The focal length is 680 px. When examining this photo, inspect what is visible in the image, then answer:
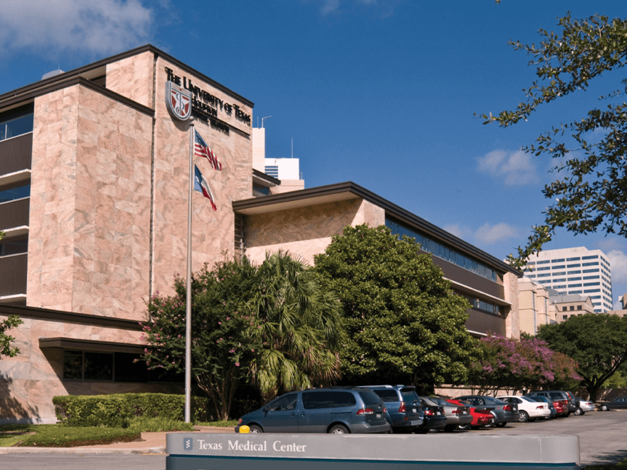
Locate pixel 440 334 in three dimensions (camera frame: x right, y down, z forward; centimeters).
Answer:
(660, 517, 3541)

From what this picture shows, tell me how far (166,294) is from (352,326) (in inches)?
407

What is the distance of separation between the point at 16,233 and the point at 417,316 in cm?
2094

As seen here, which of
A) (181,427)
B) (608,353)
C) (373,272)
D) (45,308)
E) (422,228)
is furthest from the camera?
(608,353)

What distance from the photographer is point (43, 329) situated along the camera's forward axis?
29.2m

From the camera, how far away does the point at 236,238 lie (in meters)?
45.3

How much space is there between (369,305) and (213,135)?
15.0 m

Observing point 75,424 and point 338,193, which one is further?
point 338,193

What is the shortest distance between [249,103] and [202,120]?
17.8ft

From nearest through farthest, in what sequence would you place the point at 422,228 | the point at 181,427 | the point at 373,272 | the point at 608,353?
1. the point at 181,427
2. the point at 373,272
3. the point at 422,228
4. the point at 608,353

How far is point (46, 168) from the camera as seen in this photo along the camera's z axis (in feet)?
112

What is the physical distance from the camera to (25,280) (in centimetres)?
3419

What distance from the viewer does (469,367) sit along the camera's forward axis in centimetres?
4650

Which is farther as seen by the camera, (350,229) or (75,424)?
(350,229)

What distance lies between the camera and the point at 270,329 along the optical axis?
2991cm

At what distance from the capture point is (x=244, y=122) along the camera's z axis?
45072 millimetres

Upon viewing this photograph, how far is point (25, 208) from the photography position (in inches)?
1384

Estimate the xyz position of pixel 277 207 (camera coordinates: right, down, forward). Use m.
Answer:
(-2.35, -1.78, 44.18)

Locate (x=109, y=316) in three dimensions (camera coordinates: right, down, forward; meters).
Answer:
(-9.79, 3.93, 32.87)

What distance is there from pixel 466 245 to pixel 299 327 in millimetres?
33555

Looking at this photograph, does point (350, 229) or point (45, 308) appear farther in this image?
point (350, 229)

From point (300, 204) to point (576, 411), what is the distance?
2621 centimetres

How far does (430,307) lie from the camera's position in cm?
3626
